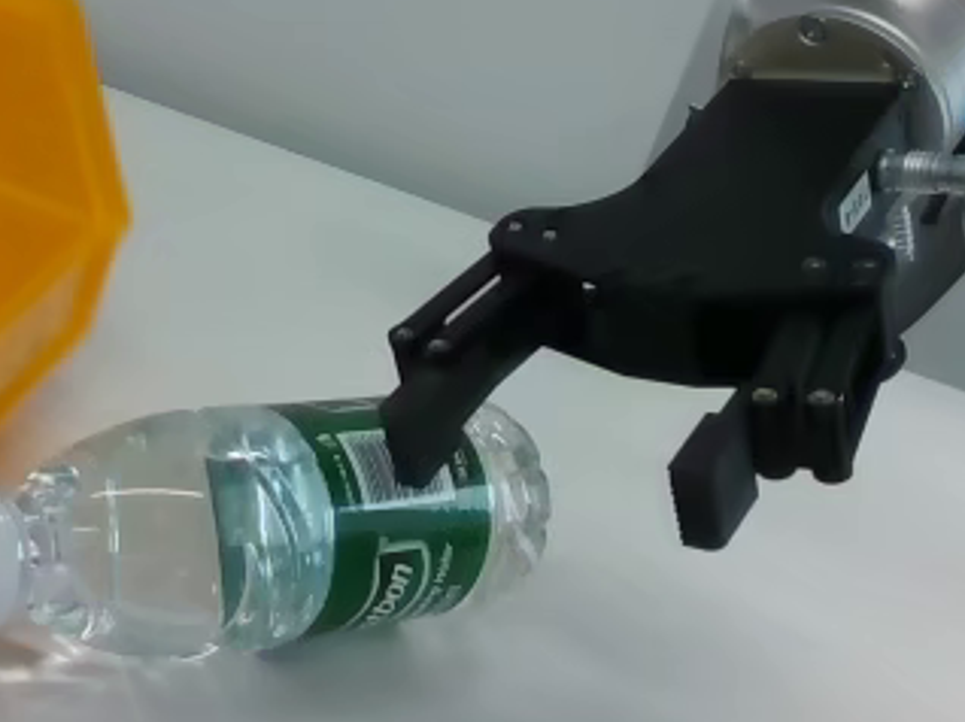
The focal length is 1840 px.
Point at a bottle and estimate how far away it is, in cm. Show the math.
Location: (241, 532)
Edge pixels: (207, 407), (233, 651)
Apparent size = sqrt((233 - 207)^2 + (651 - 407)^2) = 245 px
True size: about 5.8 cm
Depth = focal length * true size / apparent size = 1840 * 5.8 / 245 = 43.6 cm
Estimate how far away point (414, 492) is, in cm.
45.6
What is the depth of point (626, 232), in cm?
39.0
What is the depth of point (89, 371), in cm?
57.8
